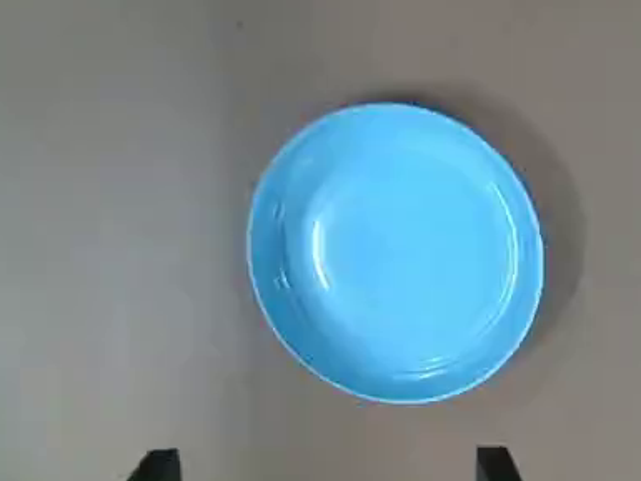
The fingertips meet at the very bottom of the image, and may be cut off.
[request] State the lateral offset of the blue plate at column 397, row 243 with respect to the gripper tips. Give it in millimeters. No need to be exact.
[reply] About 26 mm to the right, I think.
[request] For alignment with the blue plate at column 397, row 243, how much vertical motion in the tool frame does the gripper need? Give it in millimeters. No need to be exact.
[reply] 19 mm up in the wrist view.
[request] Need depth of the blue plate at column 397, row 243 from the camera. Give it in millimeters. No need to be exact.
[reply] The blue plate at column 397, row 243 sits about 422 mm away.
